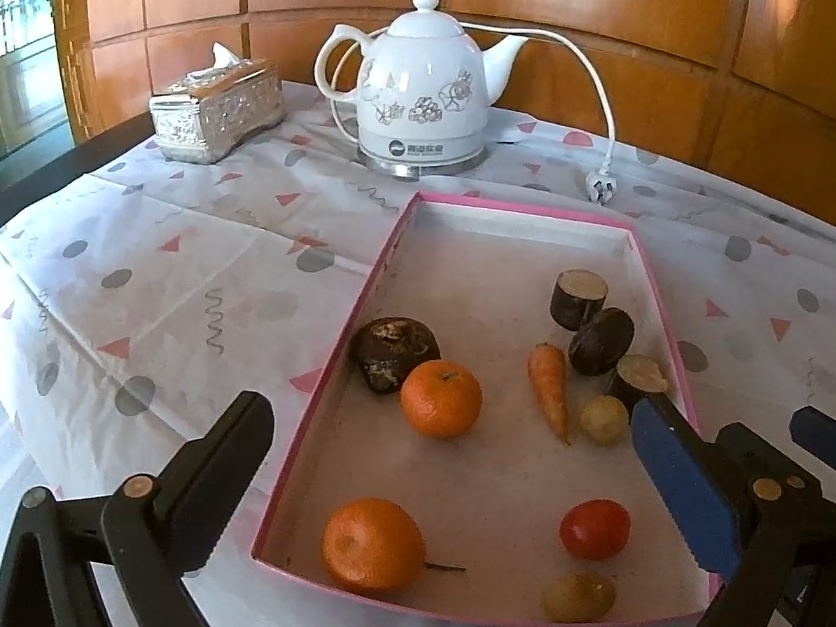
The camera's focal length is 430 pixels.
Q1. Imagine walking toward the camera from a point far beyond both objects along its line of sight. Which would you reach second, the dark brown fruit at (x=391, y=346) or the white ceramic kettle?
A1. the dark brown fruit

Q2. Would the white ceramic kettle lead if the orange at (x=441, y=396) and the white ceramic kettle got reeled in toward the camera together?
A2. no

